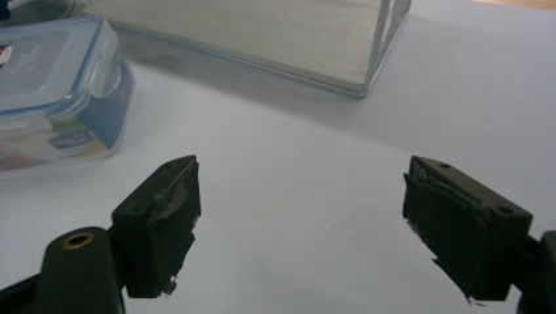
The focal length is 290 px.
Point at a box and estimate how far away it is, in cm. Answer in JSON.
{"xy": [66, 76], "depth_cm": 20.8}
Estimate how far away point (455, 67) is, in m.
0.274
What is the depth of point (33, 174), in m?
0.245
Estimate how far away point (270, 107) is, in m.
0.267
